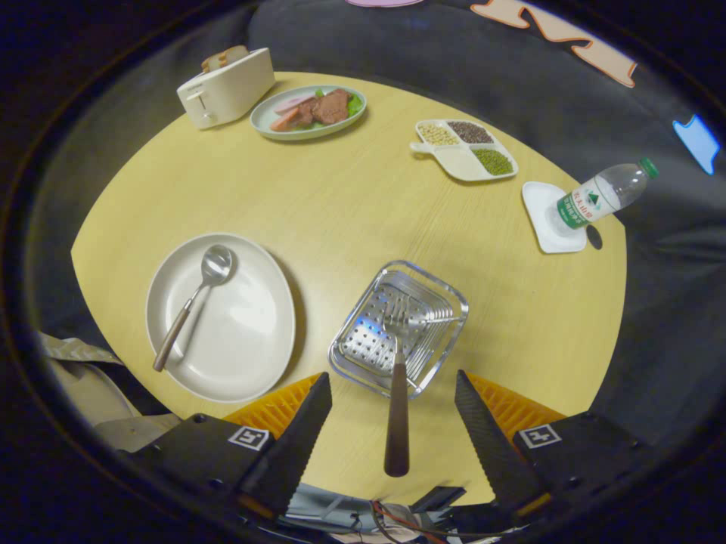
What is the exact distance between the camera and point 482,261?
0.984 ft

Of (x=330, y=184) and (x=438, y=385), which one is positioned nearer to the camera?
(x=438, y=385)

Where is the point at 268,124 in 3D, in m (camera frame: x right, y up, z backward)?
(-0.186, 0.309, -0.352)

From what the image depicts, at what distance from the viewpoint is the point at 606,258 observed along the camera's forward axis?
0.299 meters

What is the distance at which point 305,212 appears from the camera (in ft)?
1.018

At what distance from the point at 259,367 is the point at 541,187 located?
527 millimetres

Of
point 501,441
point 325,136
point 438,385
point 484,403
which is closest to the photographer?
point 501,441

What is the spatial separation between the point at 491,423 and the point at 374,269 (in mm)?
234

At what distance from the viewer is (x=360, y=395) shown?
24.9cm

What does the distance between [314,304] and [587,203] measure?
0.379m

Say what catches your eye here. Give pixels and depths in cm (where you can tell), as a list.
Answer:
- holder (368, 344)
- fork (396, 394)
- spoon (190, 302): 25.7 cm
- plate (221, 315): 26.3 cm
- counter (363, 204): 31.5 cm

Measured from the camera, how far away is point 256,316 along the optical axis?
0.264 m

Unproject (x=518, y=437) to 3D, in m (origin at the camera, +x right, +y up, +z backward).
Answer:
(0.053, -0.068, -0.056)

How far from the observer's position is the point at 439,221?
1.023ft

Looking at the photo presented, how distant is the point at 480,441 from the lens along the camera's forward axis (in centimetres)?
7.6

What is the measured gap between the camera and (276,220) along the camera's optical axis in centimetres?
30.6

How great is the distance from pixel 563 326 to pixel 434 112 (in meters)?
0.507

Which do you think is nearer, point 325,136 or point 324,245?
point 324,245
